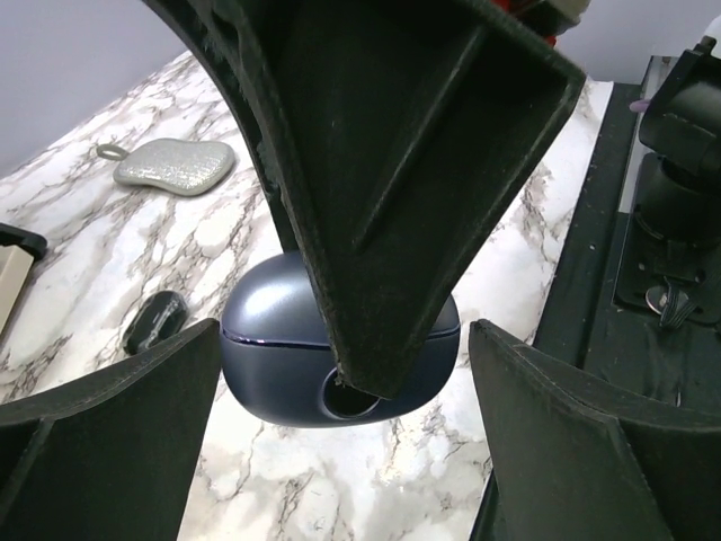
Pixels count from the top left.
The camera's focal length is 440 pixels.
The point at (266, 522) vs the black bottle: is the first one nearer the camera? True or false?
not in the image
Can the camera see the small rounded periwinkle-blue charging case right now? True or false?
true
